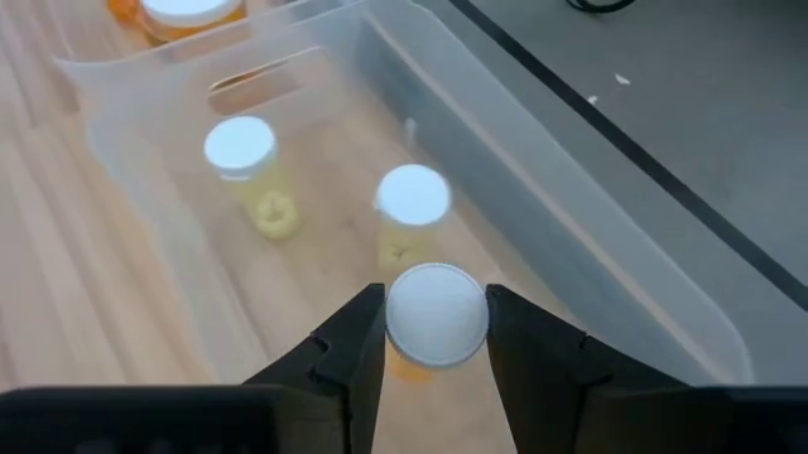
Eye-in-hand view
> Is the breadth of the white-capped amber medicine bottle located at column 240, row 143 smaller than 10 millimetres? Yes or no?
no
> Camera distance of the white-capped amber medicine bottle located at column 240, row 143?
about 163 millimetres
